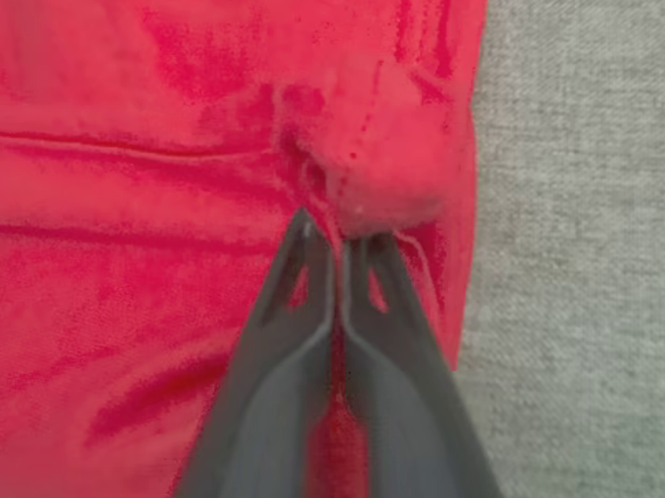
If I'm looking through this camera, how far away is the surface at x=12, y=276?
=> about 13.1cm
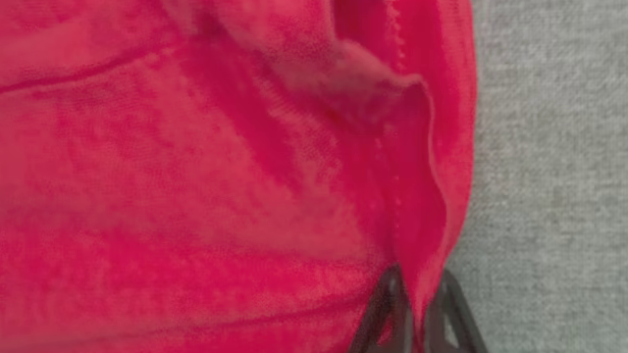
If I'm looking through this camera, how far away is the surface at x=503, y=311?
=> about 9.0cm
